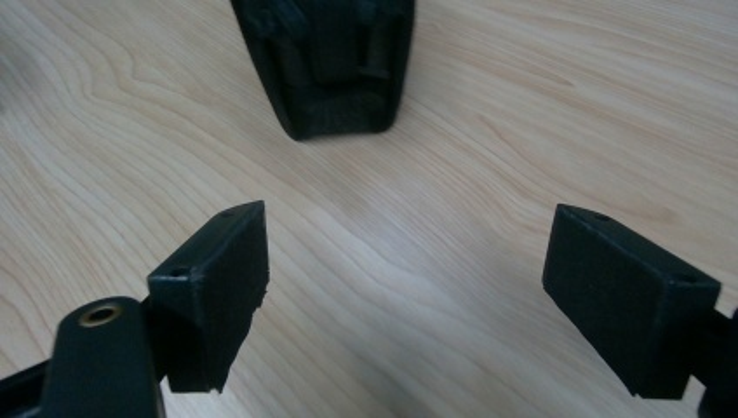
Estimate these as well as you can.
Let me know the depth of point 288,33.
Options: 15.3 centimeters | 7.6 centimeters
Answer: 15.3 centimeters
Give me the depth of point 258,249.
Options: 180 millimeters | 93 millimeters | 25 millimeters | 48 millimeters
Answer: 93 millimeters
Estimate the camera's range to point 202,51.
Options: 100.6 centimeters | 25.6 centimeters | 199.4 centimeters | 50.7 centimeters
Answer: 25.6 centimeters
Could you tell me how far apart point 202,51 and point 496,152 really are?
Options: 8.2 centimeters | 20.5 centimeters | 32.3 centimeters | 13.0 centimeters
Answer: 20.5 centimeters
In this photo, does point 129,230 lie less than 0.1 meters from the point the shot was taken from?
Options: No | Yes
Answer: No
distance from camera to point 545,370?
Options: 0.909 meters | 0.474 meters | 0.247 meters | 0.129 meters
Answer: 0.129 meters
